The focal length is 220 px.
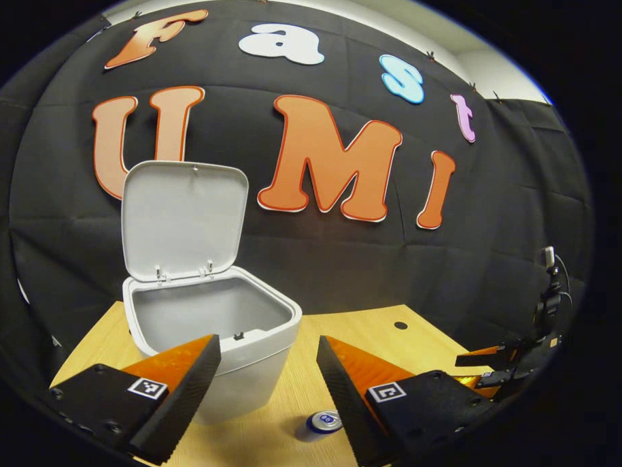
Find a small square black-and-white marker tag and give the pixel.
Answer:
[147, 389]

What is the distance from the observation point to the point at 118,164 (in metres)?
0.33

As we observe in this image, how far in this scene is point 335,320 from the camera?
0.70 meters

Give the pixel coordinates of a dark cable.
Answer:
[566, 275]

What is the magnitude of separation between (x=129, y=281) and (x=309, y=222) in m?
0.42

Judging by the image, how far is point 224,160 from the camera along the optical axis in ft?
1.36

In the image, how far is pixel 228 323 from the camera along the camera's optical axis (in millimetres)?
425

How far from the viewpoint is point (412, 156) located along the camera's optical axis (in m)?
0.57

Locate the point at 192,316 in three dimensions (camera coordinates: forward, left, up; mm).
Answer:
(357, 229, -189)

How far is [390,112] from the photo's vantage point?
501 mm

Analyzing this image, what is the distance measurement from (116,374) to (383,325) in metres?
0.81

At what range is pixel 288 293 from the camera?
24.46 inches

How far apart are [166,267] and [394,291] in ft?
2.56

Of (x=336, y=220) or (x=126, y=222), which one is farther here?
(x=336, y=220)

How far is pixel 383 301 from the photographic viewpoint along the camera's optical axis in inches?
31.38

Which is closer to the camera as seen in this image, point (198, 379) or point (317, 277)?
point (198, 379)

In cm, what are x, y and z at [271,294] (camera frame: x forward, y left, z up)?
(33.1, 6.1, -11.1)

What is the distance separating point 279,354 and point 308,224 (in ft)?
1.19
